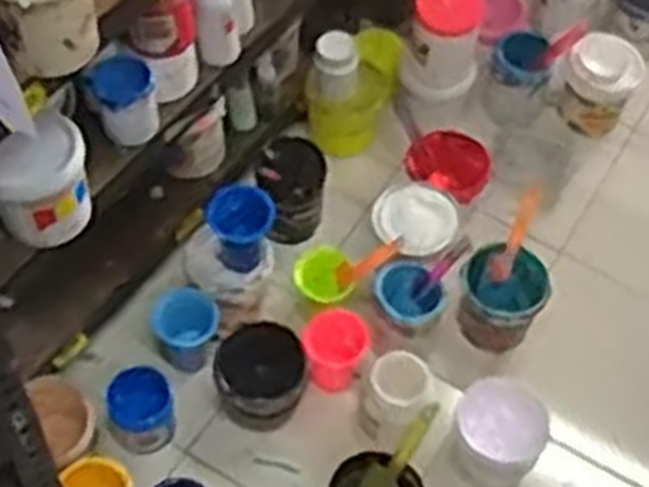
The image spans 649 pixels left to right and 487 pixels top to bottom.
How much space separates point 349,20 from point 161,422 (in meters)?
0.738

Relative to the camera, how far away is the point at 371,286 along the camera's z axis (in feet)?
5.018

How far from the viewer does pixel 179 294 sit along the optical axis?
1537 millimetres

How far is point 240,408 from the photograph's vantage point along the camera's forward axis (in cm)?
147.1

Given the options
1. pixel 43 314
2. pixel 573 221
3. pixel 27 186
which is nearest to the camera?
pixel 27 186

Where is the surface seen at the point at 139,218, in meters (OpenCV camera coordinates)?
(-0.265, -0.036, 1.597)

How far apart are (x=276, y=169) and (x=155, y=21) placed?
1.125ft

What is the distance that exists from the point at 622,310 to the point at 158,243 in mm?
696

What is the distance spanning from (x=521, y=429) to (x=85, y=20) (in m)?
0.782

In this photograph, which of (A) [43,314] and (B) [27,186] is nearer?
(B) [27,186]

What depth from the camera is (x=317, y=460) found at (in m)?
1.454

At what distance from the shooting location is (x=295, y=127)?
1772 mm

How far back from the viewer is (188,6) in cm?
134.9

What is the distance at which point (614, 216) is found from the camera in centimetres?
173.9

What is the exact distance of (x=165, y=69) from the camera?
1.415 m

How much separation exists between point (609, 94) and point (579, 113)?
6.4cm

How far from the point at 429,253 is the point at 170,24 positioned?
471 millimetres

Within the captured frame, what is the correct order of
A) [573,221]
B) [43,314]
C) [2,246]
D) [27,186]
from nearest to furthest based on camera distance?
[27,186]
[2,246]
[43,314]
[573,221]

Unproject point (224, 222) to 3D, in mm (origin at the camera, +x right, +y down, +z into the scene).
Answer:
(-135, -28, 1503)

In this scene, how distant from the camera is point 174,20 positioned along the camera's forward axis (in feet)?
4.393

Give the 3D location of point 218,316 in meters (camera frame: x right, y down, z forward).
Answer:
(-0.142, 0.098, 1.496)

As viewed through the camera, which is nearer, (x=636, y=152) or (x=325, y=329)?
(x=325, y=329)

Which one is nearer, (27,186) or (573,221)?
(27,186)
